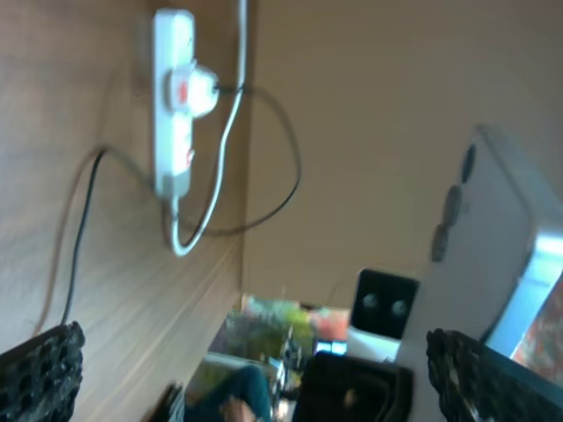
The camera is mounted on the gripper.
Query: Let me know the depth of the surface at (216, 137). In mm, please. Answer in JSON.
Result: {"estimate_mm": 621}
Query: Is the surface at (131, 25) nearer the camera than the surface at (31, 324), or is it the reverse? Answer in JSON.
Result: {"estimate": "surface at (31, 324)"}
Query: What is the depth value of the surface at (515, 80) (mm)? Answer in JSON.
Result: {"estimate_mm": 716}
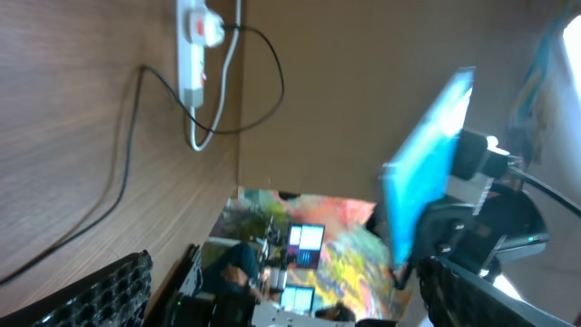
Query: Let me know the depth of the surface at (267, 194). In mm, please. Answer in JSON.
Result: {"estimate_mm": 2585}
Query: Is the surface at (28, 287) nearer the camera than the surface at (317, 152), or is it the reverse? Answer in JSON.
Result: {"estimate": "surface at (28, 287)"}
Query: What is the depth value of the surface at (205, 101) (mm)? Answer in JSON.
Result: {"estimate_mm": 591}
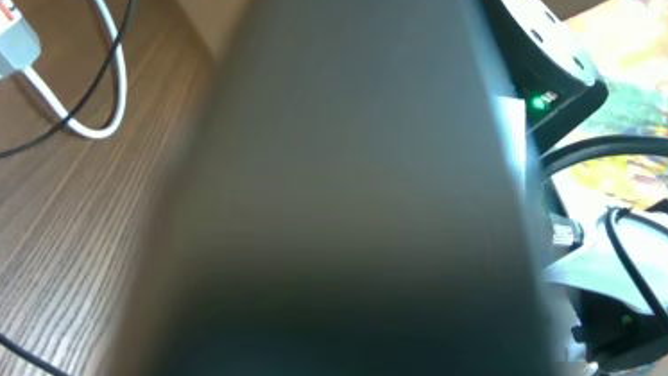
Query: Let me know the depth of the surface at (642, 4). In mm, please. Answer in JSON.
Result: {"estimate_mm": 2366}
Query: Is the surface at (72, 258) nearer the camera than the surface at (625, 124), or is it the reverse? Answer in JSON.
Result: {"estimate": "surface at (72, 258)"}
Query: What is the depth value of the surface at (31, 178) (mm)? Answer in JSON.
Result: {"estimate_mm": 479}
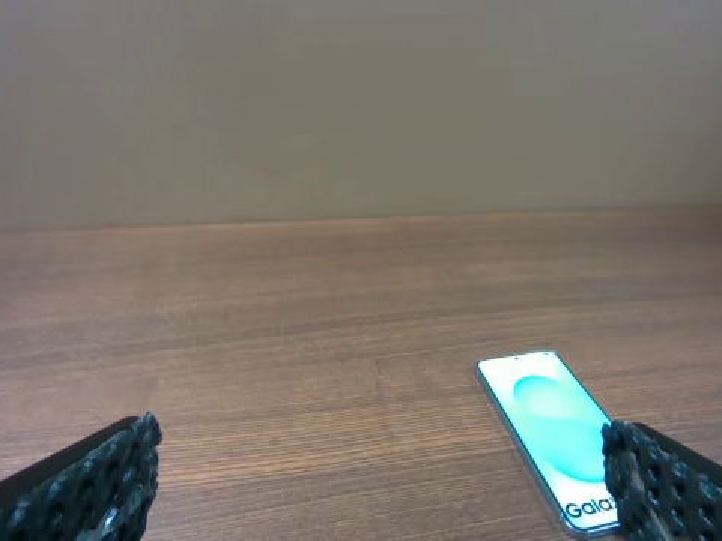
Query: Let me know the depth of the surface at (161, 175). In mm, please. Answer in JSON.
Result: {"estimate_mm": 578}
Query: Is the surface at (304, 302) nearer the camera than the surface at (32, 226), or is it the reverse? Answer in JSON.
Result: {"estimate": "surface at (304, 302)"}
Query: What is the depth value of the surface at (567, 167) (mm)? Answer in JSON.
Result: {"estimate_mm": 646}
